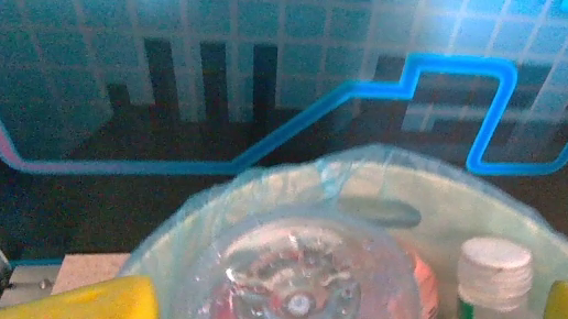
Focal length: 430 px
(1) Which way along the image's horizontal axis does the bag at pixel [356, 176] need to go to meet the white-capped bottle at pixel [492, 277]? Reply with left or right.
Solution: Right.
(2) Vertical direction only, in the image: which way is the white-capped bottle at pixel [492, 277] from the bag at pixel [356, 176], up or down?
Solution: Down.
